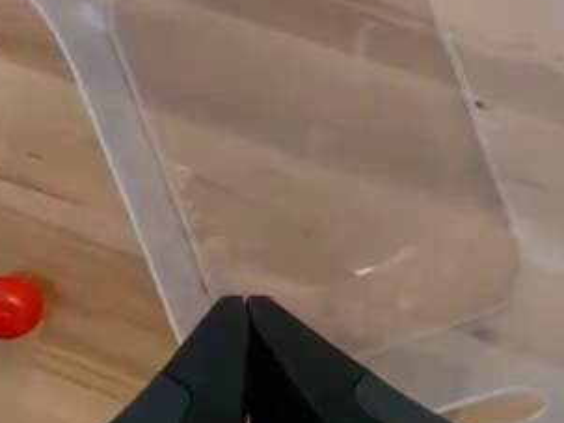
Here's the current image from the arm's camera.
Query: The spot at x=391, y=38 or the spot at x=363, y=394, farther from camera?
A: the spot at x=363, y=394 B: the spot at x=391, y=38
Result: B
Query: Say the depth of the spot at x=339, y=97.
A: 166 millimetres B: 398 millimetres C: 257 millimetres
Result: C
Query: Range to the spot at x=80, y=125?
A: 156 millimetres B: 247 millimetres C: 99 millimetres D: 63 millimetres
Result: B
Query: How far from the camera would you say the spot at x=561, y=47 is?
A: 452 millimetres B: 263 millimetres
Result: B
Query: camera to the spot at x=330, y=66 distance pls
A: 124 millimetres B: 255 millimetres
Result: B
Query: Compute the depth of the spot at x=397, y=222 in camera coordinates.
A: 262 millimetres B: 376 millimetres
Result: A
